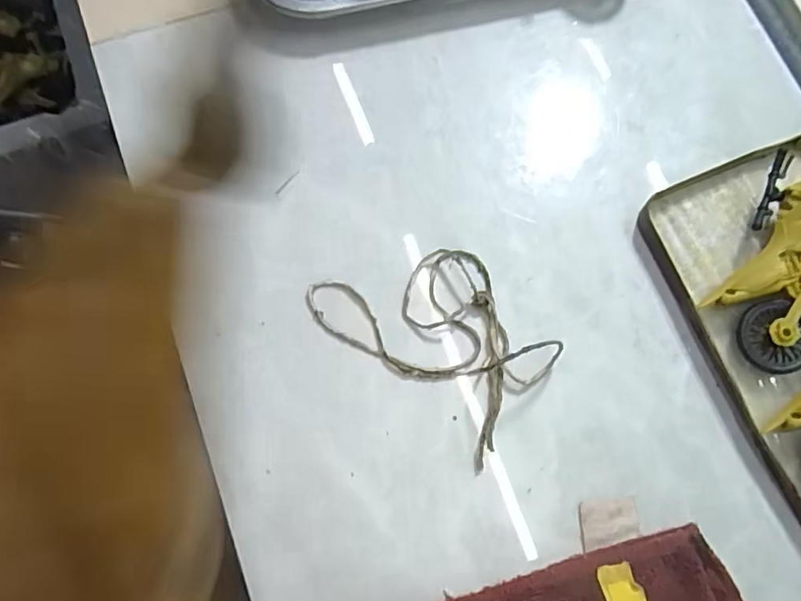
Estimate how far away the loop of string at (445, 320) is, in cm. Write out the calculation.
Opposite edges: (310, 285), (492, 453)
Actual size: about 13.2 cm
Size in pixels = sqrt((492 - 310)^2 + (453 - 285)^2) = 248 px
Focal length: about 520 px
Depth = focal length * actual size / size in pixels = 520 * 13.2 / 248 = 27.7 cm
